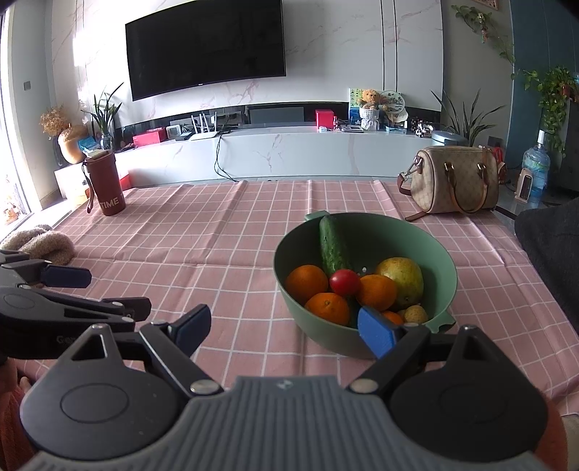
Would a gripper entering from the left border of the photo reach the yellow-green pear-looking fruit seen at (404, 277) sooner than one entering from the right border?
Options: yes | no
no
Suppose a bug flipped the camera feed horizontally. Would the maroon tumbler then show up to the right or left of the yellow-green pear-looking fruit seen at (404, 277)?
Options: right | left
right
For someone standing opposite the camera and facing it, is the red tomato seen at (345, 283) to their left or right of the maroon tumbler?
Options: right | left
left
Suppose the red tomato seen at (345, 283) and the handbag switched positions. On which side of the handbag would the red tomato seen at (345, 283) then be, right or left?
Options: right | left
right
For a time-of-flight sensor at the lens, would the yellow-green pear-looking fruit seen at (404, 277) or the handbag return its echo later? Answer the handbag or the yellow-green pear-looking fruit seen at (404, 277).
Options: the handbag | the yellow-green pear-looking fruit
the handbag
Using screen coordinates where y increases downward, is the dy needed to move a cursor from the yellow-green pear-looking fruit seen at (404, 277) to the handbag positive or negative?
Options: positive | negative
negative
